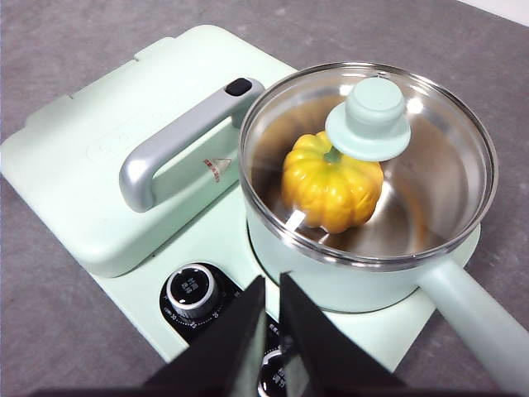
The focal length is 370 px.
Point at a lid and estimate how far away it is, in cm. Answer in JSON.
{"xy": [440, 182], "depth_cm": 25.9}
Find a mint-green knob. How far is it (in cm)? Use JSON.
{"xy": [368, 127], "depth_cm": 20.1}
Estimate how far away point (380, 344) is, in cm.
25.4
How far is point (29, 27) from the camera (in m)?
0.56
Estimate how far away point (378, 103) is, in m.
0.20
